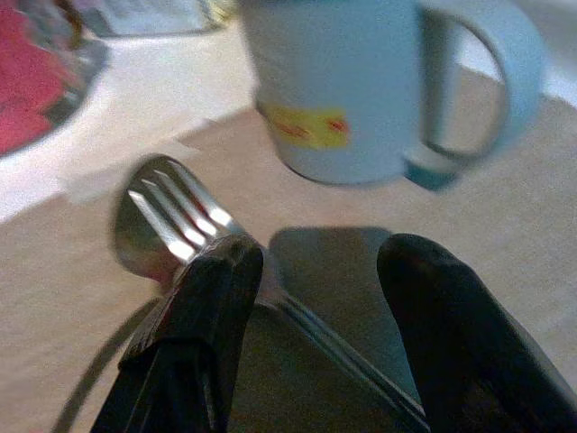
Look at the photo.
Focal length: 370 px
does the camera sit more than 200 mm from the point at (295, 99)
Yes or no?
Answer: No
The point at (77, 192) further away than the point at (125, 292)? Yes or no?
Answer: Yes
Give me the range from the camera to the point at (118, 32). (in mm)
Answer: 298
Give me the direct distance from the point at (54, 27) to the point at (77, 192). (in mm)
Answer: 100
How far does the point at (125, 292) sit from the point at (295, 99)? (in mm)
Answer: 103
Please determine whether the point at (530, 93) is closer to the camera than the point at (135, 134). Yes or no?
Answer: Yes
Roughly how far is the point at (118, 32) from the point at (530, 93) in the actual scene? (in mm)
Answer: 308
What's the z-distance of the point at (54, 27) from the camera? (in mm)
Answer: 213
